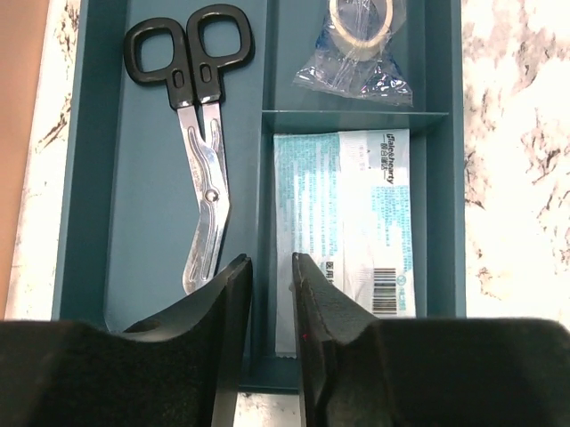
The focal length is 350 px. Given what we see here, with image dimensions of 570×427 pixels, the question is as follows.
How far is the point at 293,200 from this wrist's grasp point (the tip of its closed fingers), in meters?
0.028

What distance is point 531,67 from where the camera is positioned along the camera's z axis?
0.531 feet

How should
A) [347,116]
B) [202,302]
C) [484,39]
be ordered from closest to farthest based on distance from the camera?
[202,302] < [347,116] < [484,39]

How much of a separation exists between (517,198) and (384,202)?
0.062 m

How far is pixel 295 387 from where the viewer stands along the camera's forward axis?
0.140 m

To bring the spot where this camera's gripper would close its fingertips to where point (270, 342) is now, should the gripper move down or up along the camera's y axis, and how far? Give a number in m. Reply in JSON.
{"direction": "down", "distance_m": 0.036}

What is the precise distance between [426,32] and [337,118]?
6.4 cm

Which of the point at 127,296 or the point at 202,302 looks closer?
the point at 202,302

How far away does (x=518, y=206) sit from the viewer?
15.6 centimetres

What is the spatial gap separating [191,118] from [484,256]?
0.482 feet

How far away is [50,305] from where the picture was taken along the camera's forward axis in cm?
16.1

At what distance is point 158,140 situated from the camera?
16.5 cm

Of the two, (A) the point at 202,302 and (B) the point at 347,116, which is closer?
(A) the point at 202,302

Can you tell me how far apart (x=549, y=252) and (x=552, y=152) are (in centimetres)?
4.6

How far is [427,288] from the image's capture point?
150mm

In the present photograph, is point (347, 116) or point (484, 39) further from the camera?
point (484, 39)

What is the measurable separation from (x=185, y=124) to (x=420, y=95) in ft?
0.359

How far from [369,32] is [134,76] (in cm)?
11.1

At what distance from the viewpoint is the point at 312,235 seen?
153mm

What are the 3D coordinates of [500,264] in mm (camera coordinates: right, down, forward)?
(94, 21, 154)

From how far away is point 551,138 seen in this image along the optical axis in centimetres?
15.8

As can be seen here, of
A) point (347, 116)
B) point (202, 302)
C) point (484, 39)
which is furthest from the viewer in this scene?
point (484, 39)

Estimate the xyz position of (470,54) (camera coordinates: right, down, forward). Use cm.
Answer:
(8.6, -7.8, 16.4)

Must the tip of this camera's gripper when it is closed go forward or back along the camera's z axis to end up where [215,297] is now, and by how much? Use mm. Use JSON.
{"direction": "back", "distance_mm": 55}

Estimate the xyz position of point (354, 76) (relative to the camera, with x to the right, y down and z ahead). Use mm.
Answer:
(30, -64, 157)

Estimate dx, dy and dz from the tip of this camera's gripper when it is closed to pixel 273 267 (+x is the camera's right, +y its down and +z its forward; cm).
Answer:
(0.1, 0.3, 0.5)

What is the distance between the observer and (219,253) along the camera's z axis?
158mm
